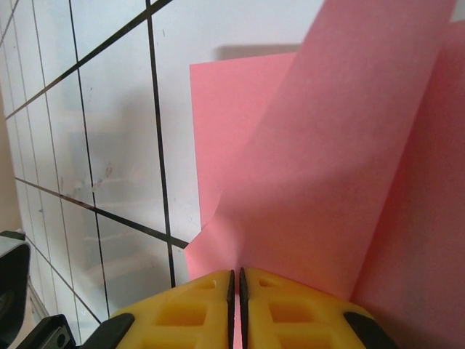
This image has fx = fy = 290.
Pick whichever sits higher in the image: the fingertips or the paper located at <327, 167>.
the paper located at <327, 167>
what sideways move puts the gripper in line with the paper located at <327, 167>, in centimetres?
2.1 right
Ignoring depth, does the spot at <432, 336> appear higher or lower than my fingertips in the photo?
lower
